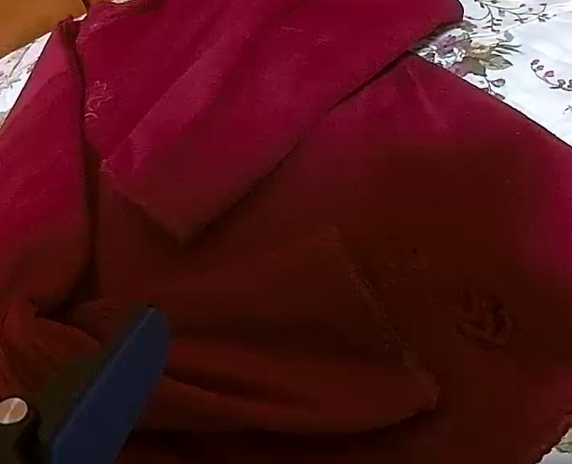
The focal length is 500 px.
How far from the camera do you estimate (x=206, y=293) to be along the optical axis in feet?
0.764

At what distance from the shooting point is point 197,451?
20.8 cm

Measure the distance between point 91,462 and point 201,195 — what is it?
0.204m

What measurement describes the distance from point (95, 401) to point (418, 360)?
0.151 m

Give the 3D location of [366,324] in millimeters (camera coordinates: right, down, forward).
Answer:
(33, 40, 207)

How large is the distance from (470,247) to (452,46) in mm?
176

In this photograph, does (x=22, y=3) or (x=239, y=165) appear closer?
(x=239, y=165)

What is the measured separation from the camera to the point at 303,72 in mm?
303

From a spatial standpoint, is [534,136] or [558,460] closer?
[558,460]

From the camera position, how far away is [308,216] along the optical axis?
263mm

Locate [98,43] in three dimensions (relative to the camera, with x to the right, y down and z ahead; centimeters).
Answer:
(-17.2, -16.0, 40.0)

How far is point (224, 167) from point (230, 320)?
0.096m

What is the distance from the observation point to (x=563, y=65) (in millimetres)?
292

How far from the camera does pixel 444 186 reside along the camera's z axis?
0.820 ft

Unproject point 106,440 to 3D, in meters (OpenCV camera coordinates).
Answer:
(-0.036, 0.040, 0.086)

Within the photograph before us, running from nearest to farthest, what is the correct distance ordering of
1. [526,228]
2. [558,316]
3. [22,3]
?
[558,316]
[526,228]
[22,3]

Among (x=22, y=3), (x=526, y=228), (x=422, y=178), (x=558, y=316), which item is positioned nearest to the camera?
(x=558, y=316)

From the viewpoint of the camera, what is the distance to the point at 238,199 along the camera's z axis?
27.7cm

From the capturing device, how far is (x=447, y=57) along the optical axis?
32.2cm

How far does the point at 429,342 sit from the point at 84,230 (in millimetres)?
211

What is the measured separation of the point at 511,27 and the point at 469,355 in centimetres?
25.9

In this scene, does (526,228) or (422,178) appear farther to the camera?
(422,178)

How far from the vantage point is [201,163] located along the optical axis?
0.929 ft
